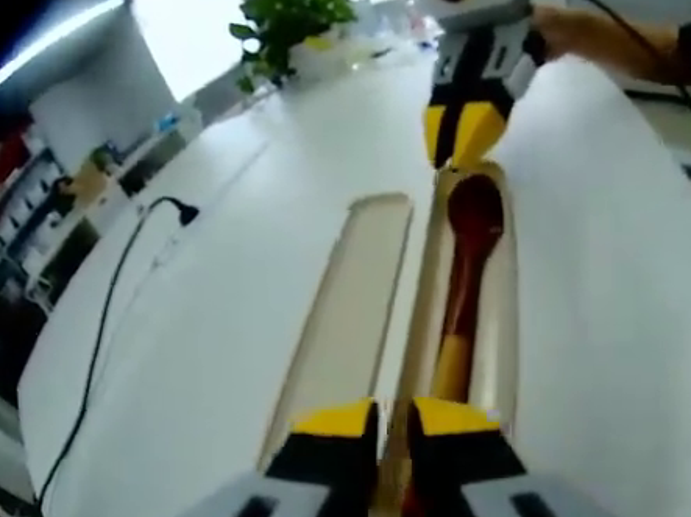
**What depth does the camera see the white cutlery case @ <365, 295> at?**
Maybe 21.2 cm.

**For my depth test, please say which of the potted plant @ <290, 19> and the point at <367, 390> is the farther object.**
The more distant is the potted plant @ <290, 19>.

**In this picture, how far from the camera is the wooden spoon @ <459, 299>?**
Its depth is about 16.7 cm.

